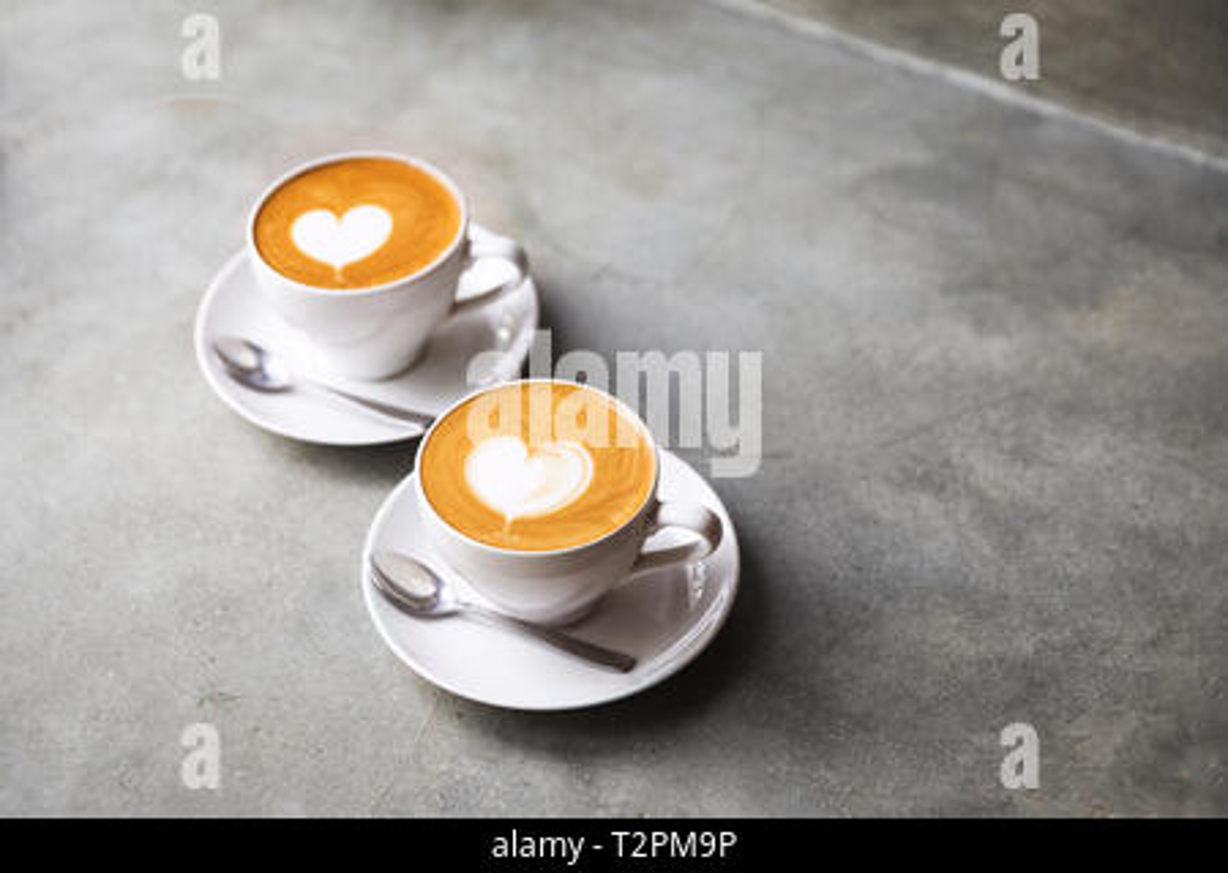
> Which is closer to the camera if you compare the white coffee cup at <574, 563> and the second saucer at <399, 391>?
white coffee cup
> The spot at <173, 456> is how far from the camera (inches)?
34.1
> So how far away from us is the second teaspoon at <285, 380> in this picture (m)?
0.863
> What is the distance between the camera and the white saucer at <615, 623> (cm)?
76.8
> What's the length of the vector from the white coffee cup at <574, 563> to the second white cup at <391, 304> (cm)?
16.8
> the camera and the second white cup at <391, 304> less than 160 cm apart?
yes
